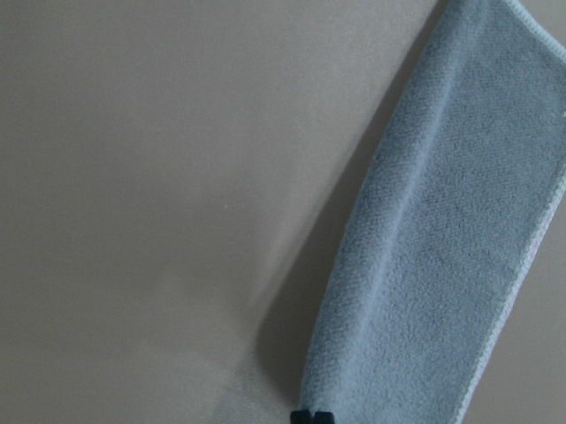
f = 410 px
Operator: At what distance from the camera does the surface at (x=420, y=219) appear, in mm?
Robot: 211 mm.
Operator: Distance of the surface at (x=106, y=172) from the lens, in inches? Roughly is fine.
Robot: 7 in.
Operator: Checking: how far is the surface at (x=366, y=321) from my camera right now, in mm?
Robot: 197 mm.
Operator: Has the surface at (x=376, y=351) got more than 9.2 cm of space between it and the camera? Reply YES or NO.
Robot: YES.
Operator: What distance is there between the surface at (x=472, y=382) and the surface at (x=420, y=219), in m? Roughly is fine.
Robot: 0.09 m.
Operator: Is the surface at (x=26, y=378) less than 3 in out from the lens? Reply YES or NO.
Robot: NO.
